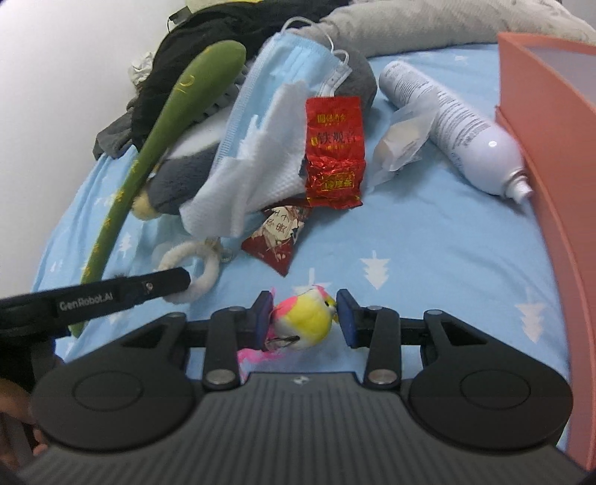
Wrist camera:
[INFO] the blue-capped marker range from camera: no blue-capped marker visible
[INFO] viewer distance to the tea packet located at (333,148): 23.9cm
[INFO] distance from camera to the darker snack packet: 23.3cm
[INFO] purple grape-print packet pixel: not in view
